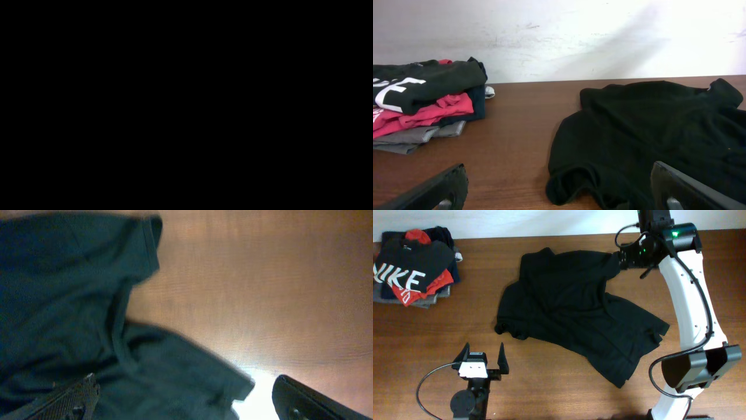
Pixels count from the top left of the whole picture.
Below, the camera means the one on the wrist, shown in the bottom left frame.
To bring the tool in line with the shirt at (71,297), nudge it left.
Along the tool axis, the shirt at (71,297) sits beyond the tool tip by 23.0 centimeters.
